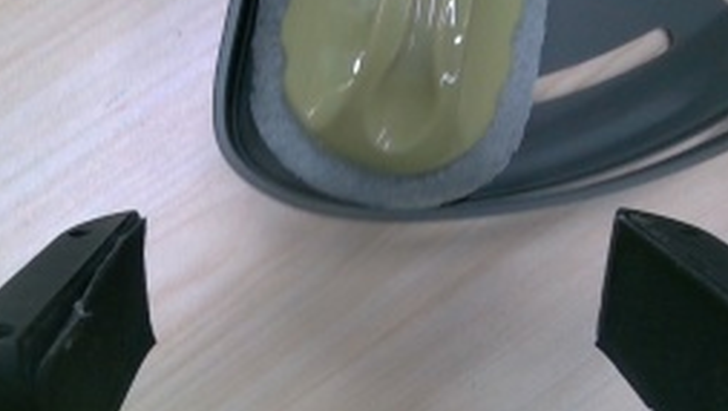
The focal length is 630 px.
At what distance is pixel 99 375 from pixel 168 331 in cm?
12.0

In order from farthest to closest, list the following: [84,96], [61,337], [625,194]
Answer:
[625,194], [84,96], [61,337]

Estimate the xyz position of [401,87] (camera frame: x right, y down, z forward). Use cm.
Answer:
(0.9, -2.9, 15.7)

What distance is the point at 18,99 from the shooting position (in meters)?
0.184

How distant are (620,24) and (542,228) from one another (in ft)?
0.227

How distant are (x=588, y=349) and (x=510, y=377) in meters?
0.027

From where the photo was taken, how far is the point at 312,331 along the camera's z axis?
199 millimetres

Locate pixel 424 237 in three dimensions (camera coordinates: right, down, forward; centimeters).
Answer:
(1.9, 1.0, 20.1)

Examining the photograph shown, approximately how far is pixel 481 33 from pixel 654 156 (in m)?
0.081

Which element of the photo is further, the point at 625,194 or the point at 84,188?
the point at 625,194

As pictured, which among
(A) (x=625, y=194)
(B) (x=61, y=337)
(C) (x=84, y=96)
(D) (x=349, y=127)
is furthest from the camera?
(A) (x=625, y=194)

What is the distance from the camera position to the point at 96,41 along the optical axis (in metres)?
0.186

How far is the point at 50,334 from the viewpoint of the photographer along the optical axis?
68 millimetres

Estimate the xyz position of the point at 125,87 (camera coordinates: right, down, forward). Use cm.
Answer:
(-7.4, -3.6, 18.8)

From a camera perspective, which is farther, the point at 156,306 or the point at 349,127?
the point at 156,306

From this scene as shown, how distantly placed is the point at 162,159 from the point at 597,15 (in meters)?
0.144

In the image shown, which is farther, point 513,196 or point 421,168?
point 513,196

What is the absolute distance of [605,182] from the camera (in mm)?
192

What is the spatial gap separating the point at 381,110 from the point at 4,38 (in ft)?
0.394

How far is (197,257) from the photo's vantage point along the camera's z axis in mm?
193

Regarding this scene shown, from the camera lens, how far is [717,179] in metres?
0.213

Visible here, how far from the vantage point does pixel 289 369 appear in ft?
0.652

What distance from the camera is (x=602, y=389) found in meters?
0.213
